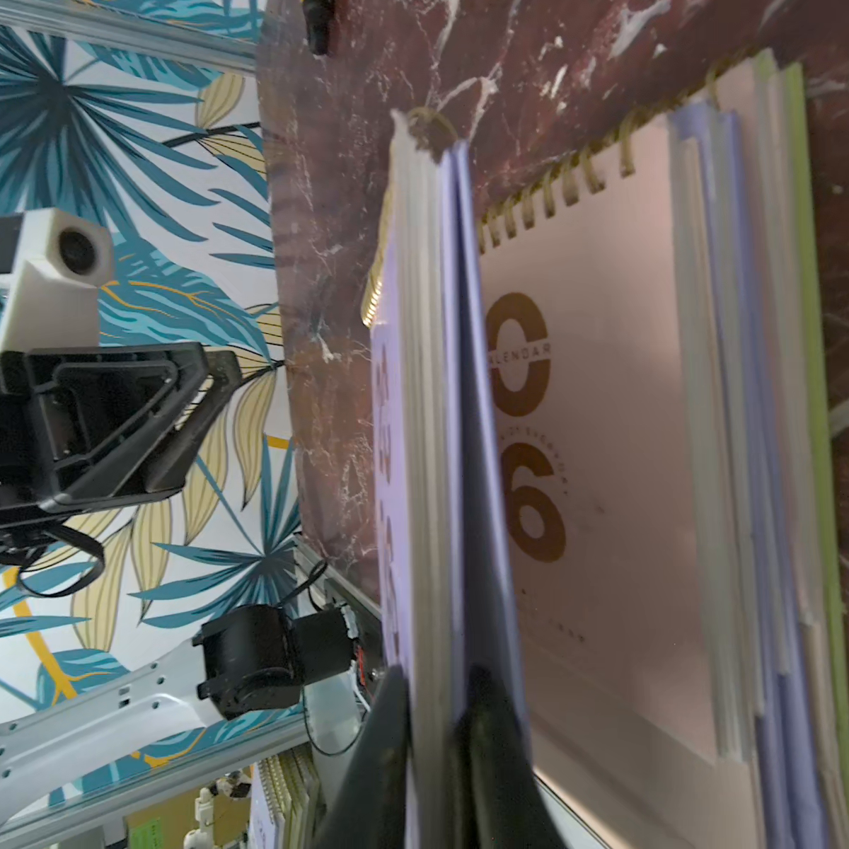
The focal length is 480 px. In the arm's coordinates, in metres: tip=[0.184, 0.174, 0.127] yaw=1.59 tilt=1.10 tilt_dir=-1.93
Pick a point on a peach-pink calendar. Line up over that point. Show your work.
Peach-pink calendar: pixel (598, 441)
Where the gripper would land: (636, 615)
Gap right in the picture: about -0.011 m
Gap up in the picture: about 0.040 m
Picture right, in the arm's axes = (cos(yaw), sin(yaw)) = (cos(1.59), sin(1.59)) = (-0.019, 1.000)
Picture up, in the arm's axes = (-sin(yaw), cos(yaw)) = (-1.000, -0.019)
Move = gap right * picture right + gap up * picture up = -0.011 * (-0.019, 1.000) + 0.040 * (-1.000, -0.019) = (-0.040, -0.012) m
Target = tip + move = (0.184, 0.174) + (-0.040, -0.012) = (0.144, 0.162) m
Distance to move = sqrt((-0.040)^2 + (-0.012)^2) = 0.042 m
Lined up before the move (within 0.02 m)? 0.042 >= 0.02, so no
